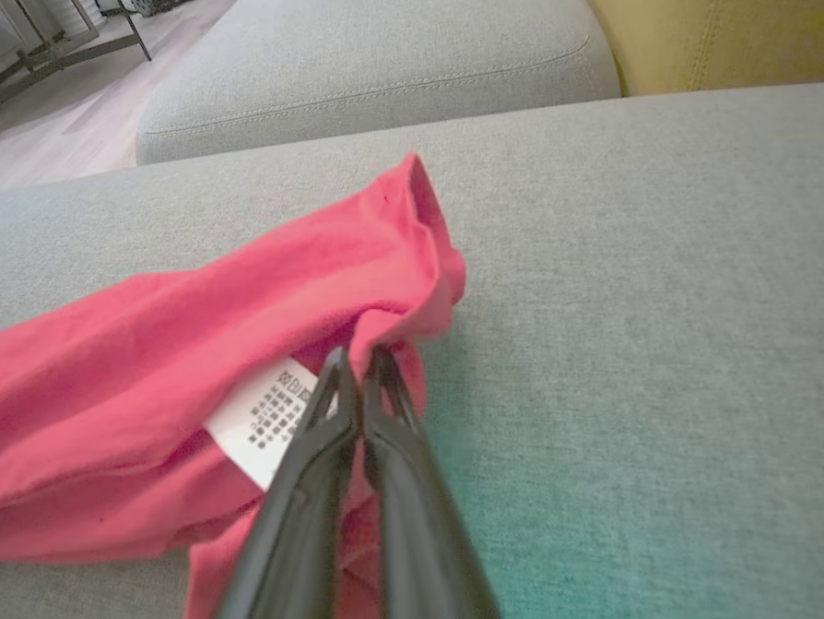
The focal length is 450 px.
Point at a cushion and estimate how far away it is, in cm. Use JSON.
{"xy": [364, 41], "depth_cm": 48.4}
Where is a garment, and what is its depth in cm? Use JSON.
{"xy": [11, 446], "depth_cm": 12.7}
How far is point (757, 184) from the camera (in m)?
0.191
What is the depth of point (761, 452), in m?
0.124
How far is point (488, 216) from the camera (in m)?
0.213
